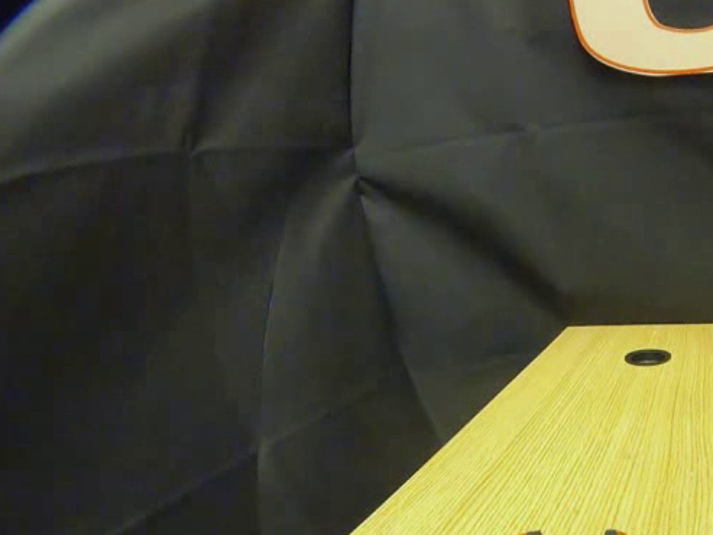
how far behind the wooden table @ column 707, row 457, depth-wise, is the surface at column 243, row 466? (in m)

I'd say 0.258 m.

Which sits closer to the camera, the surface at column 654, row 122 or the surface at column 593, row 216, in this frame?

the surface at column 654, row 122

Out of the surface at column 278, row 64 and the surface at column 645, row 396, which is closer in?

The surface at column 645, row 396 is nearer the lens.

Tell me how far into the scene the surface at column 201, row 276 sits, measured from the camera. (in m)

Depth: 0.498 m.

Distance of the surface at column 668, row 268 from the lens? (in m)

Looks like 0.512 m.

